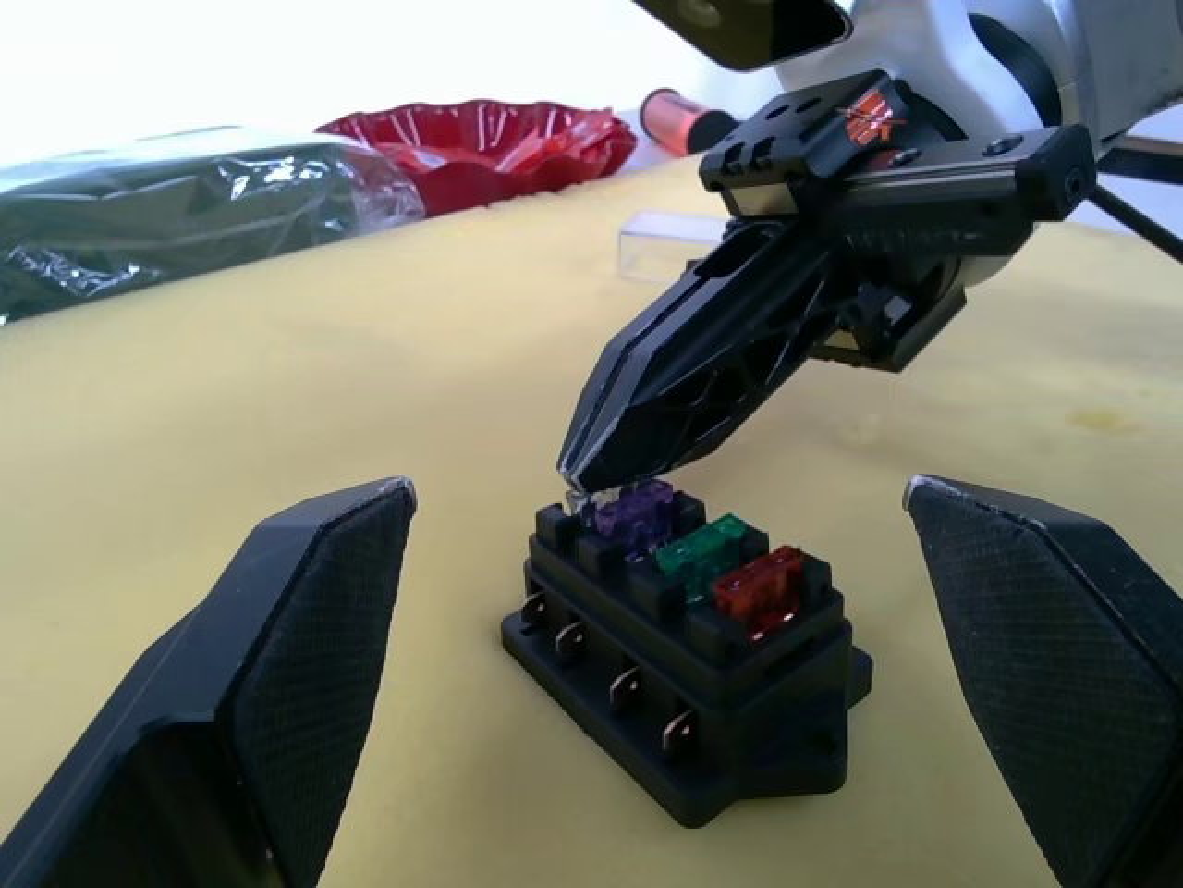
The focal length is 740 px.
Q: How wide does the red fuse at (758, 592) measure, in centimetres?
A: Around 1.1 centimetres across.
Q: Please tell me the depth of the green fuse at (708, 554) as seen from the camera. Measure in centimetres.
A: I'd say 13.5 centimetres.
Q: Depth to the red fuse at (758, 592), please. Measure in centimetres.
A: The red fuse at (758, 592) sits about 12.7 centimetres away.
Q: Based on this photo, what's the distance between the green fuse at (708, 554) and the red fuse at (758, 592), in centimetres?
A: Estimated: 1.2 centimetres.
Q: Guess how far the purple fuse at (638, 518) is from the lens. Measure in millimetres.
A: About 147 millimetres from the camera.
